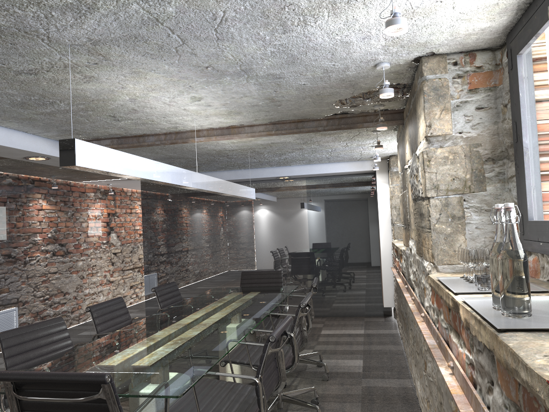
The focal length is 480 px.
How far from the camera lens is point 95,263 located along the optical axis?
6.08 meters

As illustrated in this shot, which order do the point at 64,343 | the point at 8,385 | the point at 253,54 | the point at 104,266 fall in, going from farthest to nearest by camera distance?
the point at 104,266
the point at 64,343
the point at 253,54
the point at 8,385

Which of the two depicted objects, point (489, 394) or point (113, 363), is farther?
point (113, 363)

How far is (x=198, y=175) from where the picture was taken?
11.0 ft

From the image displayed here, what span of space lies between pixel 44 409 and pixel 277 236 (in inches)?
205

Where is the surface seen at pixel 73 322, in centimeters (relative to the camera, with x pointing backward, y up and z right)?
(-557, -137, -235)

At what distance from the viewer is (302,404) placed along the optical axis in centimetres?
319

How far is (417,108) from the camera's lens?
2.60m

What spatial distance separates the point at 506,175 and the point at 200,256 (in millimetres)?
5488

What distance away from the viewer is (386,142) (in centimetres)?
496

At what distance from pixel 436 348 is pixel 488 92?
124 cm

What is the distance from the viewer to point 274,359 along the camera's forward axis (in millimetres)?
2630

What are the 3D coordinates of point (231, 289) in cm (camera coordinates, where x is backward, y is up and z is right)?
(-487, -85, -44)

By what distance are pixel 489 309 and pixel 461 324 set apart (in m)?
0.26

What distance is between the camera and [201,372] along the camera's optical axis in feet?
6.91

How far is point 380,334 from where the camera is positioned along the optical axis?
18.4ft

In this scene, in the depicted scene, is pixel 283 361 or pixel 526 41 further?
pixel 283 361

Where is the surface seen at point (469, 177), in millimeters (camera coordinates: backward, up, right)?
(-2308, 137, 946)

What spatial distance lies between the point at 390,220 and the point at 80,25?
5069mm

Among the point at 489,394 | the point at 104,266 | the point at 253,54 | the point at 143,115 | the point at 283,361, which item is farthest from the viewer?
the point at 104,266

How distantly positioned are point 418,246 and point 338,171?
3548 millimetres

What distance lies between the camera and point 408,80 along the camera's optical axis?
9.14 feet
